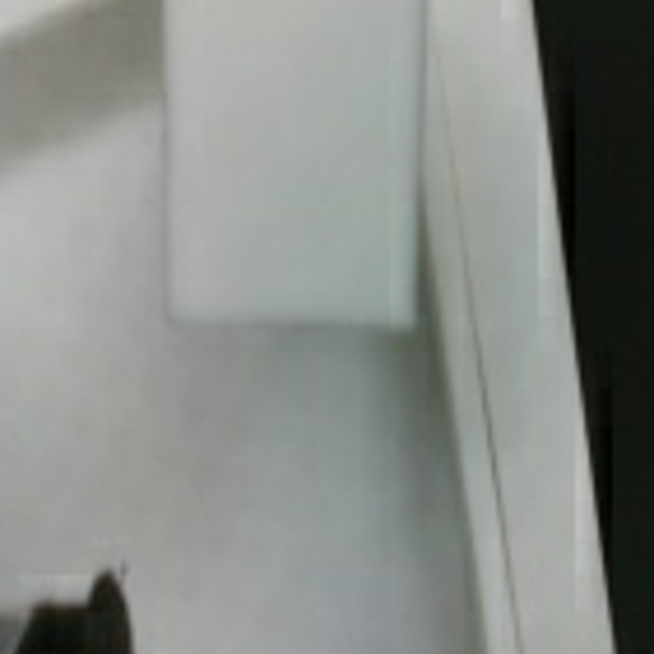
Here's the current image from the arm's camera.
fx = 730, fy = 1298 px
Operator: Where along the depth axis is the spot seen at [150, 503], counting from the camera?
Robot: 189 millimetres
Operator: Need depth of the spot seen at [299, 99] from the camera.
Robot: 87 millimetres
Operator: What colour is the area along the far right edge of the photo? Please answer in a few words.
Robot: Black
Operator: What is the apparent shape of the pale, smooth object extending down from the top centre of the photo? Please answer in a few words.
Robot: Rectangular
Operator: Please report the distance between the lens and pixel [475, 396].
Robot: 158 millimetres
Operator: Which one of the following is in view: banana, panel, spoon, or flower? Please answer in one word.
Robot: Panel
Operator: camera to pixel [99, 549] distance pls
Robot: 190 millimetres
